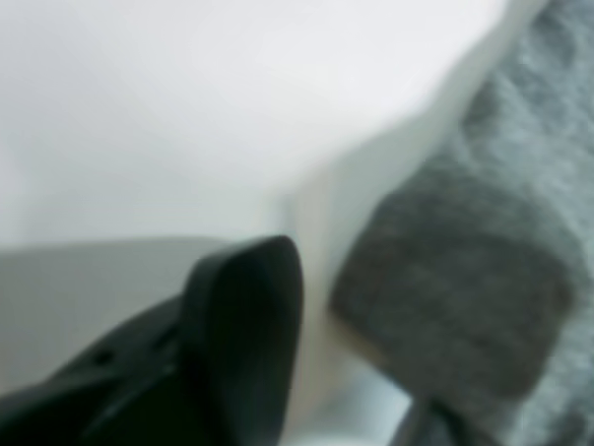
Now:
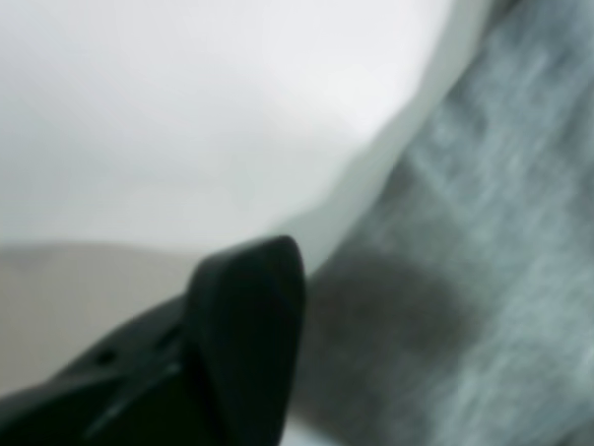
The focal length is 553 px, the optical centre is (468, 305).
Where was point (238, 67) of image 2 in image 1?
out of view
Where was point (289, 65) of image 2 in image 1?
out of view
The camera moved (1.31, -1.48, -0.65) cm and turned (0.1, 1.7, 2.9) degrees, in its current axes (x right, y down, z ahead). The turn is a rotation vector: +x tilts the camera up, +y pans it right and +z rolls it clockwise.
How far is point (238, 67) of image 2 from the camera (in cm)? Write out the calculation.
In image 1: out of view, so can't triangulate
Estimated depth ≈ 12.8 cm
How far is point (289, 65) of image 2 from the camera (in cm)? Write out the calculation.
In image 1: out of view, so can't triangulate
Estimated depth ≈ 13.4 cm
